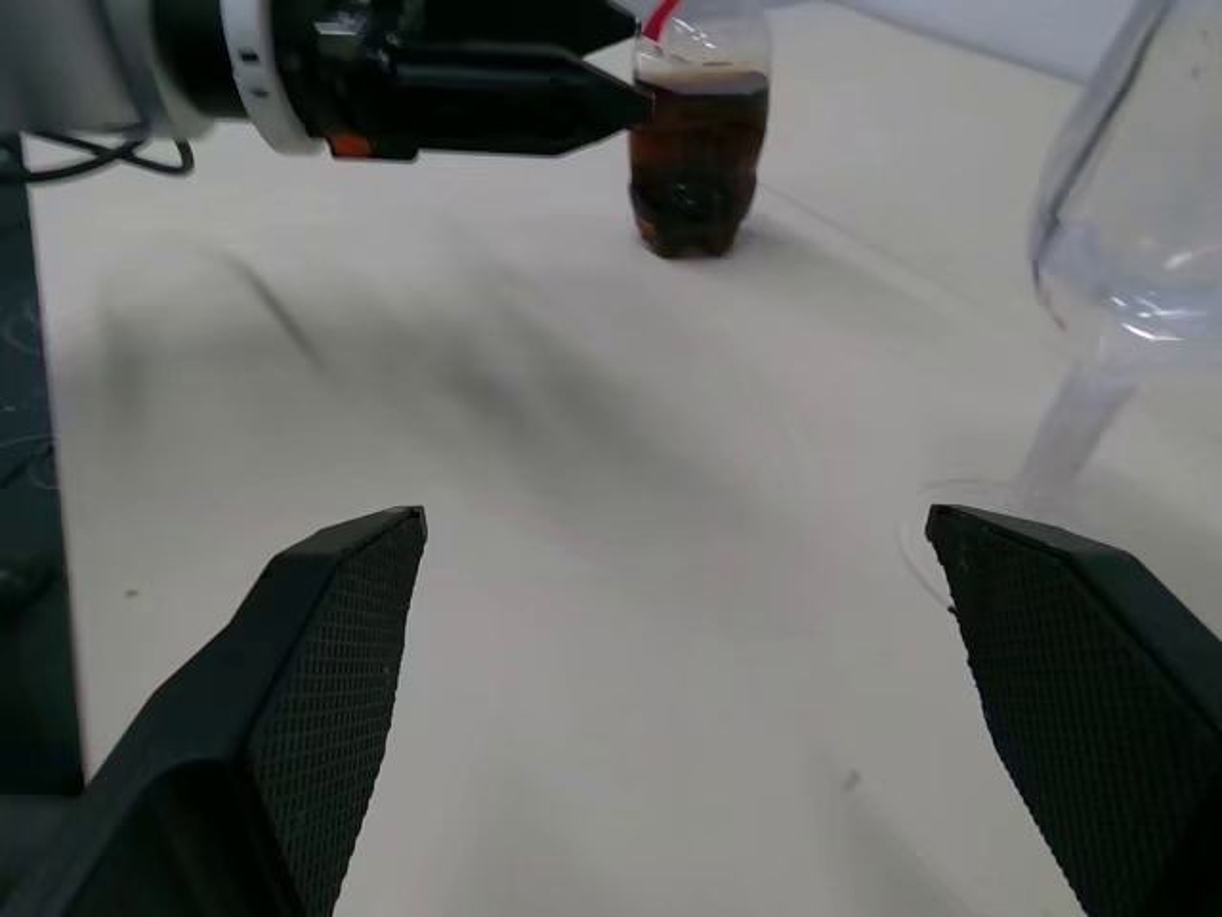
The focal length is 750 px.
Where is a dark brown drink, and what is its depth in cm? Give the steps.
Pixel: (694, 153)
Opposite edges: (699, 75), (699, 253)
Size in pixels = 253 - 75 = 178 px
Actual size: about 8.6 cm
Distance from the camera = focal length * actual size / size in pixels = 750 * 8.6 / 178 = 36.2 cm
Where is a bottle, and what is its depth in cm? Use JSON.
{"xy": [701, 58], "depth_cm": 33.8}
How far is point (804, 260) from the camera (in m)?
0.397
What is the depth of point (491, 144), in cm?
22.9
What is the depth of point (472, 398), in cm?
31.0
